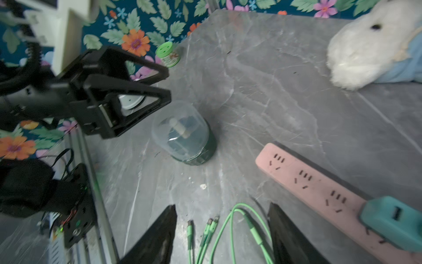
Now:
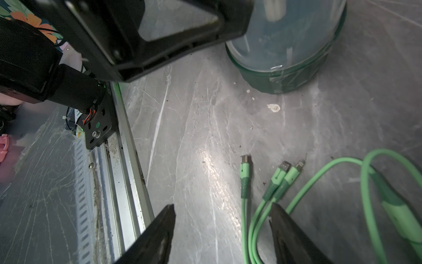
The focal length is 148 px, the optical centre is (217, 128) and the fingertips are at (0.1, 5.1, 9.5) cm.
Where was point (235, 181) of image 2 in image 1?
[184, 240]
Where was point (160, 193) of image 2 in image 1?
out of view
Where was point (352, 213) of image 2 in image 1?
[241, 240]
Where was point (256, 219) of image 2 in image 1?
[197, 261]
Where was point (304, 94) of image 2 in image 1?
[217, 176]
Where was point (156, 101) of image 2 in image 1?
[130, 193]
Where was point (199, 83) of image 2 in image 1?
[160, 176]
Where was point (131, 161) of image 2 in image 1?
[109, 248]
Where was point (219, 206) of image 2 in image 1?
[176, 261]
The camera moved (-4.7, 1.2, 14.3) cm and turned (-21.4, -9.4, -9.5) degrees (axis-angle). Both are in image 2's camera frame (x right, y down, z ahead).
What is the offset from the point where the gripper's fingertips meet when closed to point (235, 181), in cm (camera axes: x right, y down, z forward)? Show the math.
In image 1: (184, 240)
Lens distortion: small
With the camera's turn undone = (184, 240) rotated by (21.4, 9.4, 9.5) degrees = (202, 165)
Disparity in x = 202 - 235 = -33 px
Pixels from centre = 202 - 217 = -15 px
Depth = (focal length * move right - pixels from centre * move ahead) / disparity = (148 * (-4.7) - (-15) * 14.3) / (-33) = (-695.6 - (-214.5)) / (-33) = -481.1 / (-33) = 14.6 cm
Right of the camera: about 1.8 cm
Down from the camera: about 4.9 cm
From the fingertips = (right, down, depth) - fingertips = (1.8, 4.9, 14.6) - (0.1, 5.1, 9.5) = (1.7, -0.2, 5.1) cm
Between the fingers? no
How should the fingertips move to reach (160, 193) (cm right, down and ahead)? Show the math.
In image 1: out of view, so can't triangulate
Estimated depth: about 18.9 cm
Right of the camera: about -7.3 cm
Down from the camera: about 7.8 cm
From the fingertips = (right, down, depth) - fingertips = (-7.3, 7.8, 18.9) - (0.1, 5.1, 9.5) = (-7.4, 2.7, 9.4) cm
Between the fingers? no
